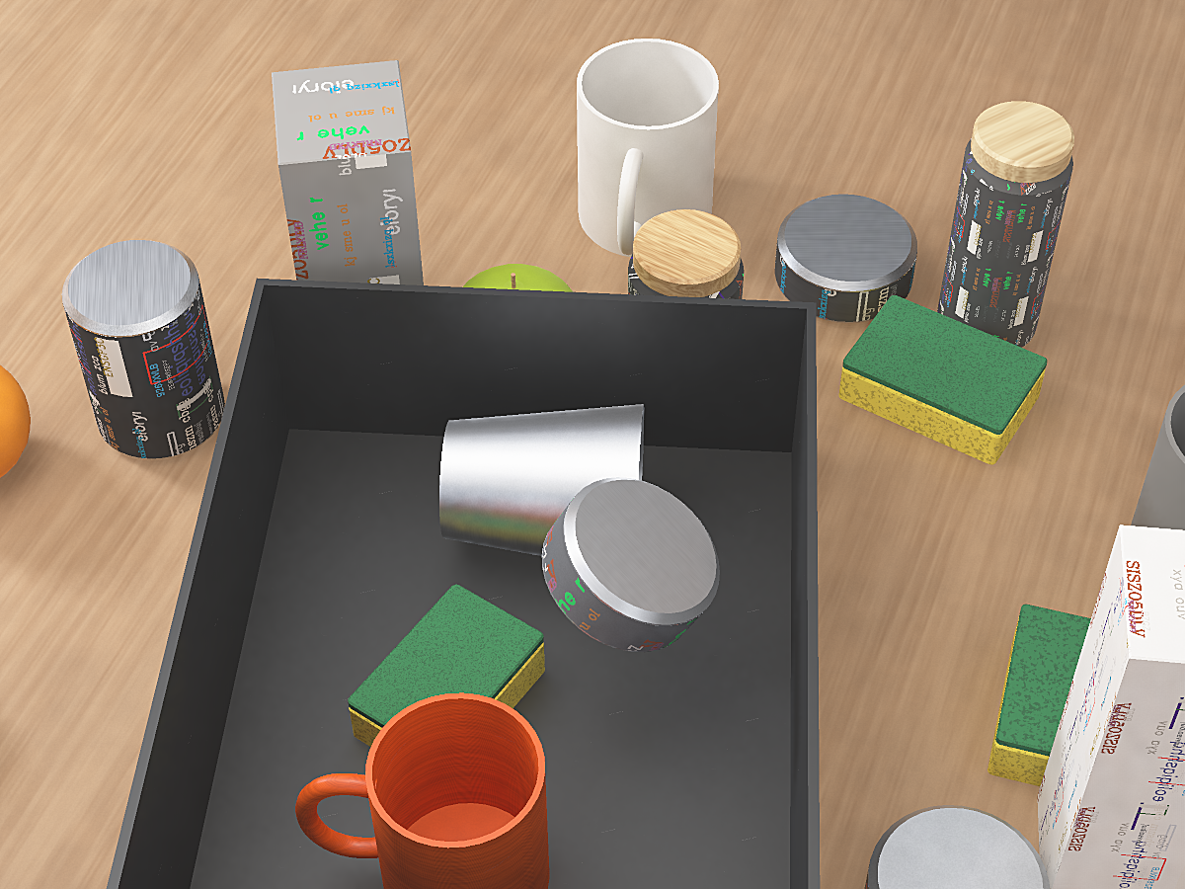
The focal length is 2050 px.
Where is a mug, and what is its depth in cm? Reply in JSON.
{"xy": [638, 156], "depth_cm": 121.1}
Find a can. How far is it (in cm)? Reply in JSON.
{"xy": [144, 348], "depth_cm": 110.5}
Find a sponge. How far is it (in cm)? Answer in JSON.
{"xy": [450, 661], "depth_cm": 104.2}
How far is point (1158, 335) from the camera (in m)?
1.239
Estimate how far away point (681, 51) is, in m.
1.257
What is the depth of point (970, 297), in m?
1.193
